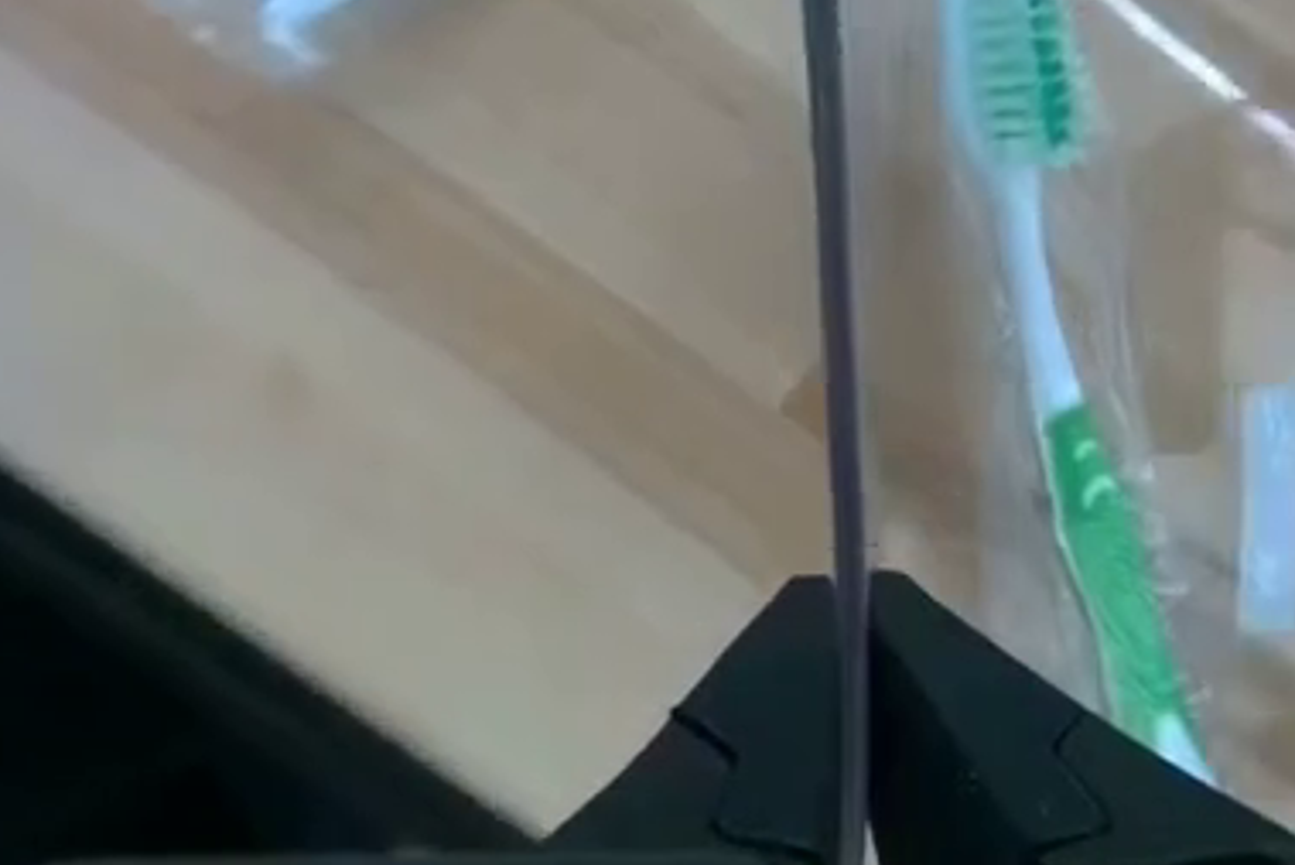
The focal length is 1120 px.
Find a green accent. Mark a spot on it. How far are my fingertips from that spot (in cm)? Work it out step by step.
Where the fingertips would meet: pixel (871, 632), depth ≈ 10.9 cm
Green accent: pixel (1023, 73), depth ≈ 16.1 cm
Ahead = object depth − fingertip depth = 16.1 − 10.9 = 5.2 cm
Right of the fingertips ≈ 2.7 cm
Down from the fingertips ≈ -7.2 cm
Total distance = √(ahead² + right² + down²) = √(5.2² + 2.7² + (-7.2)²) = 9.3 cm
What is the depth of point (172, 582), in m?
0.207
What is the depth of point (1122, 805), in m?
0.064
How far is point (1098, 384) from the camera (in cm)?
17.1
